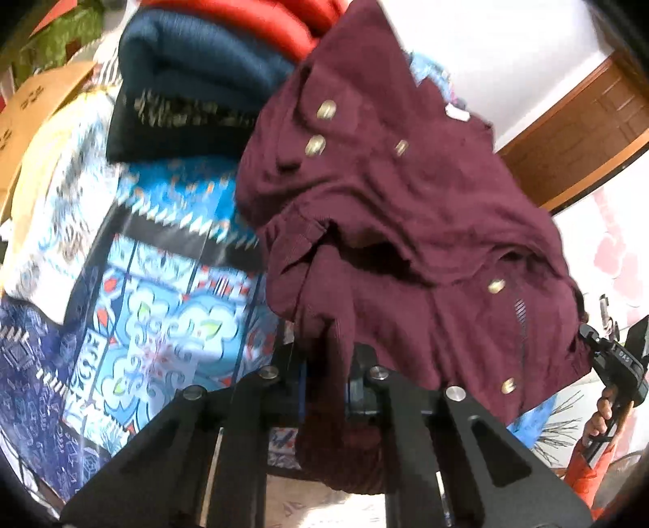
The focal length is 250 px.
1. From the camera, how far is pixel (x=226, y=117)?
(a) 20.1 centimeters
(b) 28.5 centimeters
a
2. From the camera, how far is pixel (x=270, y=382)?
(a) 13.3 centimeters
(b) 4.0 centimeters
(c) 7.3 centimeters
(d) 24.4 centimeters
c
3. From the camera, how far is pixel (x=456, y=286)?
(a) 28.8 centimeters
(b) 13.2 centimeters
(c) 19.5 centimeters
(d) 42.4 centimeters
c
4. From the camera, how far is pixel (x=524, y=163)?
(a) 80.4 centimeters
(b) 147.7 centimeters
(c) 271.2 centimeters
b
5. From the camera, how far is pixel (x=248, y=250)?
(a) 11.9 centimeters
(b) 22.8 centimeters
b
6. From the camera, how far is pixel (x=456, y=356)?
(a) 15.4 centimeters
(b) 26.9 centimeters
a
